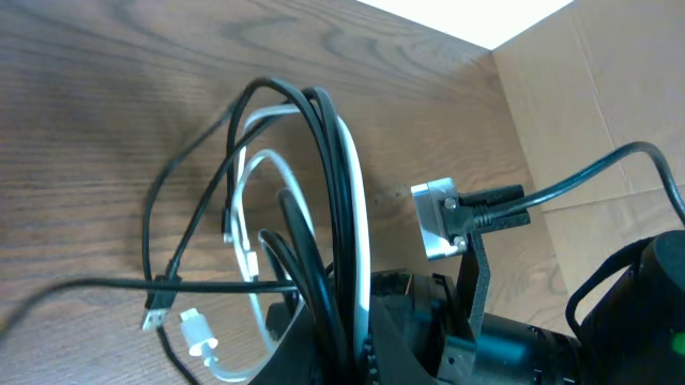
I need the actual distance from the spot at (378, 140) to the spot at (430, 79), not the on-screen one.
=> 21.9 cm.
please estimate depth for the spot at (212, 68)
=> 34.5 cm.
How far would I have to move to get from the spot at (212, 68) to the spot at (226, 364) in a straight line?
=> 27.4 cm.
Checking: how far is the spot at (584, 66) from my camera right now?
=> 71.2 cm.
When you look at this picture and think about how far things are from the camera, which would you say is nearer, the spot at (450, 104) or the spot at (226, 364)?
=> The spot at (226, 364).
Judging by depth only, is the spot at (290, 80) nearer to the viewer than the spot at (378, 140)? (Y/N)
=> Y.
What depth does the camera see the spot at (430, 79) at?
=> 62.3 cm.
